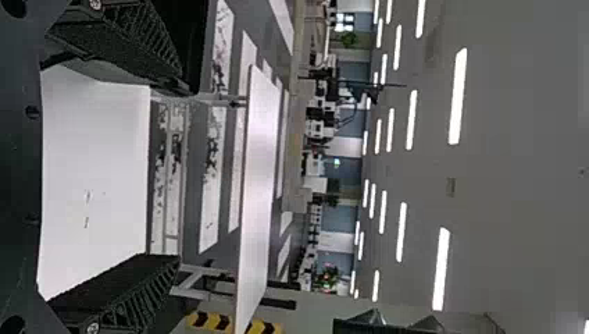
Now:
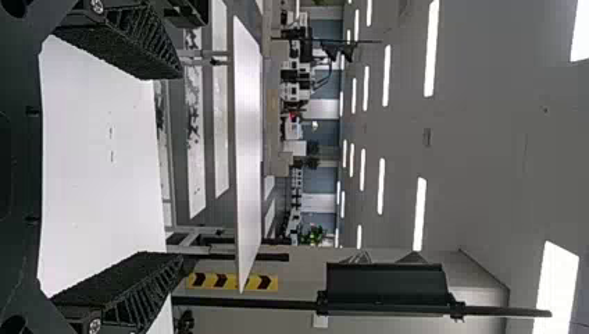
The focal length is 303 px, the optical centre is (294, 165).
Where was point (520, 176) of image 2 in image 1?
[554, 240]
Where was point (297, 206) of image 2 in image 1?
[314, 244]
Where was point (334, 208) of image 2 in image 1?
[351, 248]
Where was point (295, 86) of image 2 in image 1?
[319, 124]
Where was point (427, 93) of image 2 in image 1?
[452, 141]
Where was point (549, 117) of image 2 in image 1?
[587, 179]
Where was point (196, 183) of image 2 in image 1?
[209, 217]
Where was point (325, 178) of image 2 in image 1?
[345, 217]
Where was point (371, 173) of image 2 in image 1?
[392, 216]
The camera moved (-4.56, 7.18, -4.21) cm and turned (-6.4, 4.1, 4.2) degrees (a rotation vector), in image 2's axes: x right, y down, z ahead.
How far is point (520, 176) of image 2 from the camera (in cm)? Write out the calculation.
Same point in image 1: (554, 240)
Lens distortion: small
Corrected for the turn = (554, 240) rotated by (6.4, -4.1, -4.2) degrees = (518, 185)
Shift in y = 185 - 176 = 9 px, too small to triangulate
Estimated depth ≈ 234.5 cm
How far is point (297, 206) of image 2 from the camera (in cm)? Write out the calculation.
Same point in image 1: (314, 244)
Lens distortion: small
Corrected for the turn = (314, 244) rotated by (6.4, -4.1, -4.2) degrees = (296, 208)
Shift in y = 208 - 206 = 2 px, too small to triangulate
Estimated depth ≈ 1371.4 cm
